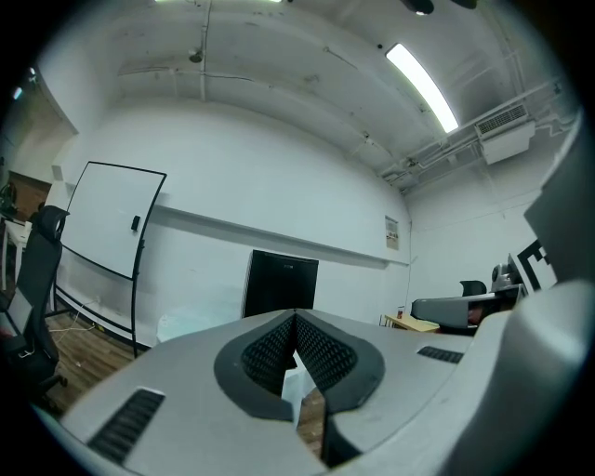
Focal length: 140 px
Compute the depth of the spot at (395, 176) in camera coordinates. 220 centimeters
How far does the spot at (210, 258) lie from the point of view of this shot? 119 centimeters
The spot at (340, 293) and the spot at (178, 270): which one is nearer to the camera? the spot at (178, 270)
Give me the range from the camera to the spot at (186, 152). 108 centimeters
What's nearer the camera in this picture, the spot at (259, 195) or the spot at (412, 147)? the spot at (259, 195)
